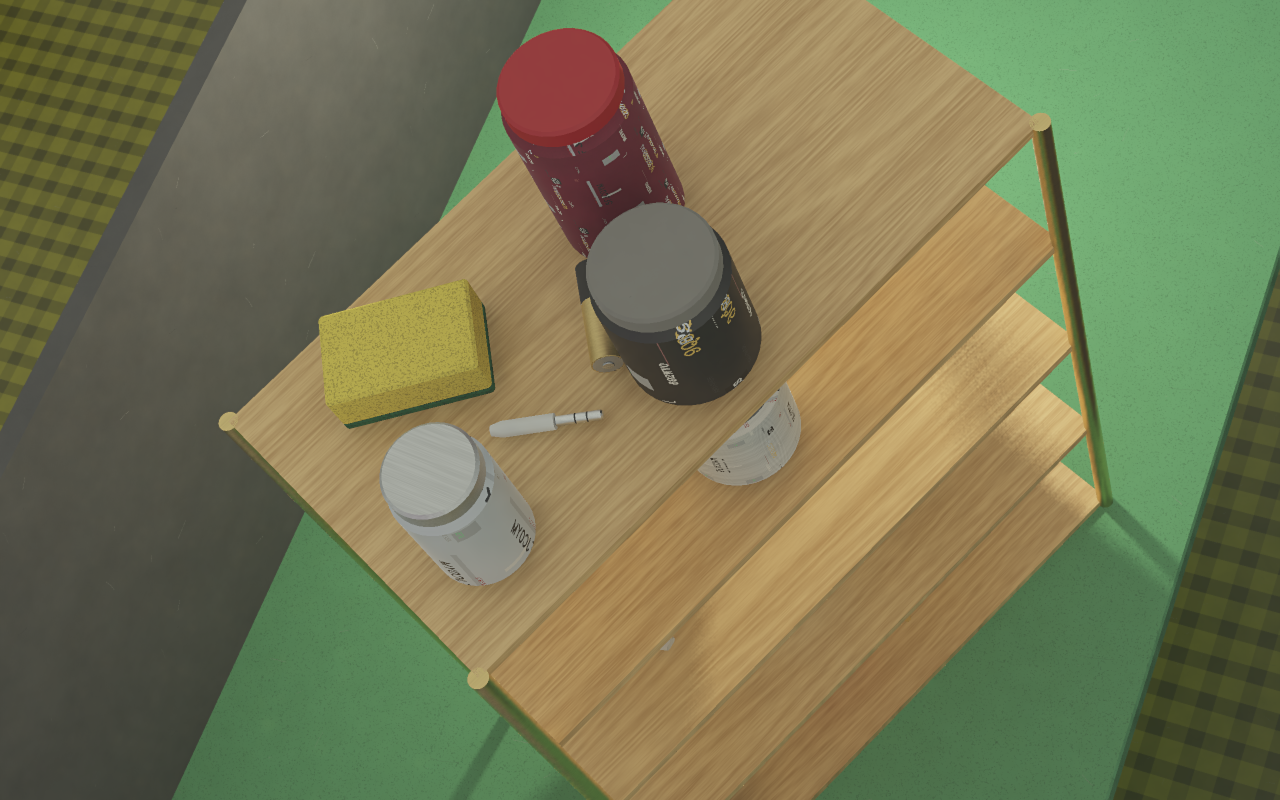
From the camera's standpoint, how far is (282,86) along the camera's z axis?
1838 mm

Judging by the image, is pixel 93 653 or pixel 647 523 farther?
pixel 93 653

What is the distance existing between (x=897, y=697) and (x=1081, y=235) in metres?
0.46

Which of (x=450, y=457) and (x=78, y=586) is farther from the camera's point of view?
(x=78, y=586)

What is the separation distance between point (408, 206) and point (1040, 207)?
1.939 feet

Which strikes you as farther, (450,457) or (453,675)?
(453,675)

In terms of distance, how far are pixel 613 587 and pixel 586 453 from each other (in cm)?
15.2

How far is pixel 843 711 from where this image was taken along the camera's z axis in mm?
1816

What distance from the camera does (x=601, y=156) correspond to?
1248 mm

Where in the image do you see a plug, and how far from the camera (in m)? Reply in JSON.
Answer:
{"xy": [541, 423], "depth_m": 1.313}

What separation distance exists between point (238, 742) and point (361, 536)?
0.70 meters

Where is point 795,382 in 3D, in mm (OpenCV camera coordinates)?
(104, -12, 1459)

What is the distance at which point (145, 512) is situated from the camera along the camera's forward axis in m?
1.80

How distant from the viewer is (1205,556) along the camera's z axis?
2.63 metres

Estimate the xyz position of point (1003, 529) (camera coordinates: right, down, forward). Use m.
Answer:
(0.307, 0.109, 1.849)

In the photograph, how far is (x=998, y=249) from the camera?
1.46m

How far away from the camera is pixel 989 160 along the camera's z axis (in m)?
1.32

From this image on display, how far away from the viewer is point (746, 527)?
1.42m

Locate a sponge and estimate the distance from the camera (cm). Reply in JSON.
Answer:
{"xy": [406, 354], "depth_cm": 132.6}
